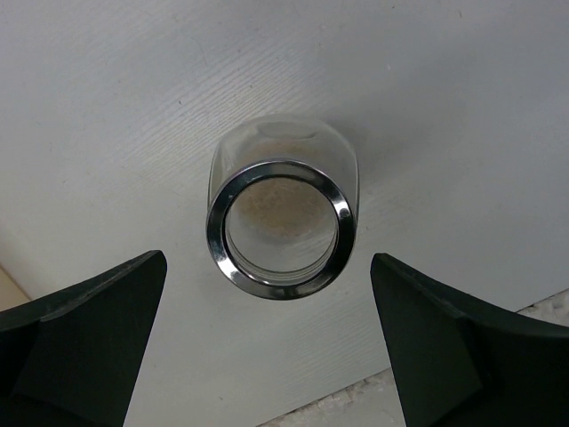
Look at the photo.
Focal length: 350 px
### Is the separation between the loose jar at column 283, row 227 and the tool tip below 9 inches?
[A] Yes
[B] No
[A] Yes

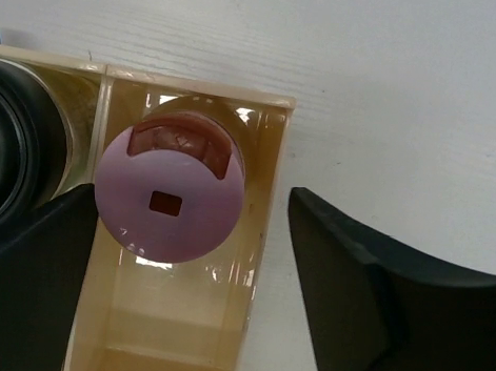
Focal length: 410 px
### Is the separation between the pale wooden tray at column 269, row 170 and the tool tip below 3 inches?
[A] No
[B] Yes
[B] Yes

